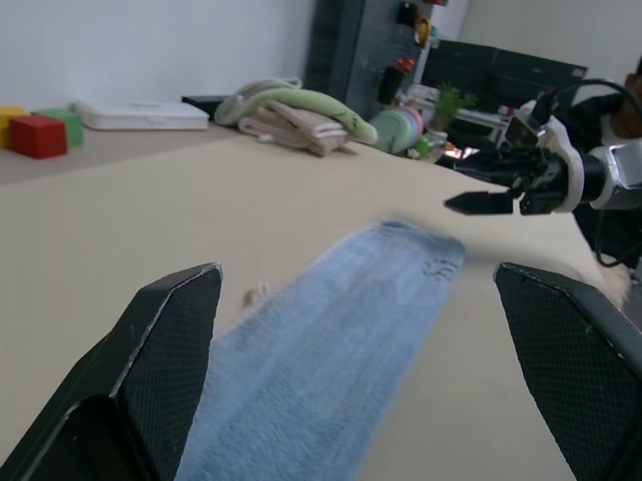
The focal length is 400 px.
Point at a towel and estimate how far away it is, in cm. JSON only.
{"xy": [304, 376], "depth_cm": 21.3}
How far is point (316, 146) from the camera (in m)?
0.688
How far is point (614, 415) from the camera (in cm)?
6.1
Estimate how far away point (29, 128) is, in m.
0.438
